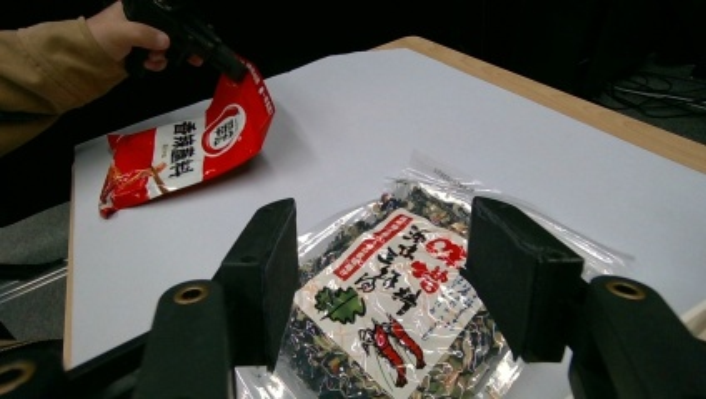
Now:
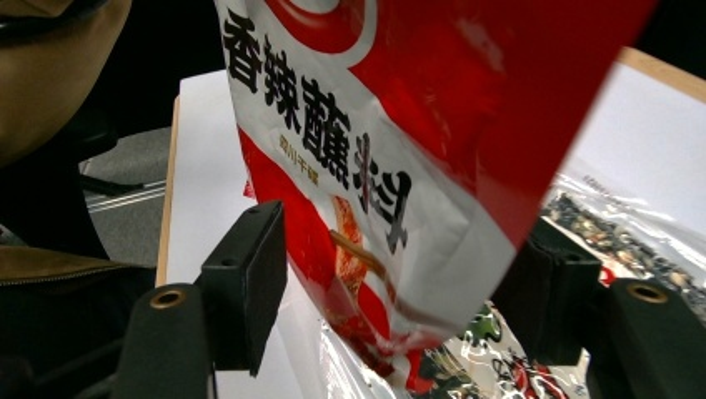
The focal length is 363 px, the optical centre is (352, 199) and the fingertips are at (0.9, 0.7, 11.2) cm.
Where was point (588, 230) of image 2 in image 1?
[434, 212]
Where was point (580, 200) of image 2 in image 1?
[429, 189]
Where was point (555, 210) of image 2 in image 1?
[410, 201]
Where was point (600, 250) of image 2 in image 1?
[442, 226]
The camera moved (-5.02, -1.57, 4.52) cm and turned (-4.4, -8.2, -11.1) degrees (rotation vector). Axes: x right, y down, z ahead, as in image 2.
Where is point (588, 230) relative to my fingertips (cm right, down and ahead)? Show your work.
Match in image 1: (434, 212)
Lens distortion: small
With the camera's turn undone = (434, 212) rotated by (4.4, 8.2, 11.1) degrees = (489, 206)
Shift in x = 489 - 588 = -99 px
Pixels from centre = 489 - 352 = 137 px
Depth = (focal length * move right - pixels from centre * move ahead) / shift = (363 * (-5.02) - 137 * 4.52) / (-99) = (-1822.26 - 619.24) / (-99) = -2441.5 / (-99) = 24.7 cm
Right of the camera = (x - centre x) * depth / focal length = (588 - 352) * 24.7 / 363 = 16.1 cm
Down from the camera = (y - centre y) * depth / focal length = (230 - 199) * 24.7 / 363 = 2.1 cm
Offset = (right, down, depth) - fingertips = (16.1, 2.1, 24.7) - (0.9, 0.7, 11.2) = (15.2, 1.4, 13.5) cm
Between the fingers? no
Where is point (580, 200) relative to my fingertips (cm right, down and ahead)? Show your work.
Match in image 1: (429, 189)
Lens distortion: small
With the camera's turn undone = (429, 189) rotated by (4.4, 8.2, 11.1) degrees = (489, 181)
Shift in x = 489 - 580 = -91 px
Pixels from centre = 489 - 352 = 137 px
Depth = (focal length * move right - pixels from centre * move ahead) / shift = (363 * (-5.02) - 137 * 4.52) / (-91) = (-1822.26 - 619.24) / (-91) = -2441.5 / (-91) = 26.8 cm
Right of the camera ≈ 17.0 cm
Down from the camera ≈ 0.1 cm
Offset = (right, down, depth) - fingertips = (17.0, 0.1, 26.8) - (0.9, 0.7, 11.2) = (16.1, -0.6, 15.6) cm
Between the fingers? no
